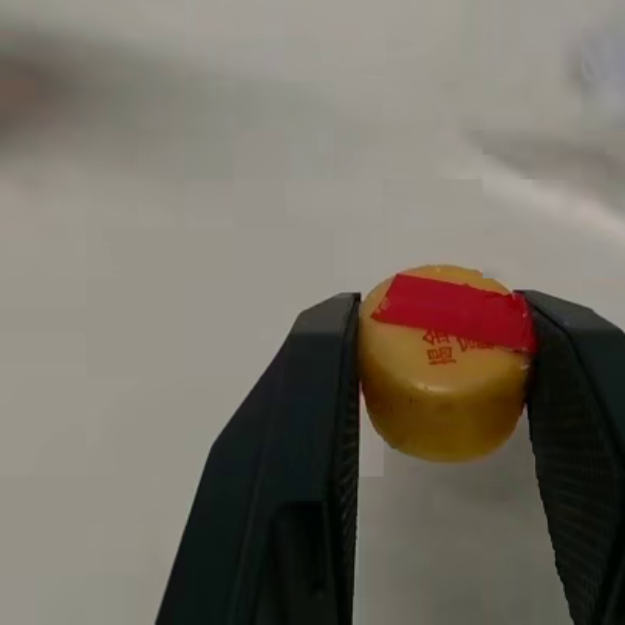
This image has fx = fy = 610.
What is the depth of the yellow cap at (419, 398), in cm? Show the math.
True span ≈ 1.8 cm
Opposite edges: (392, 447), (455, 336)
Apparent span = √((455 − 392)² + (447 − 336)²) = 128 px
Distance = focal length × true span / apparent span = 610 × 1.8 / 128 = 8.6 cm
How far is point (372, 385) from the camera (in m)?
0.085
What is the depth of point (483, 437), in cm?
8.4
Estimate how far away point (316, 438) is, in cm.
6.5
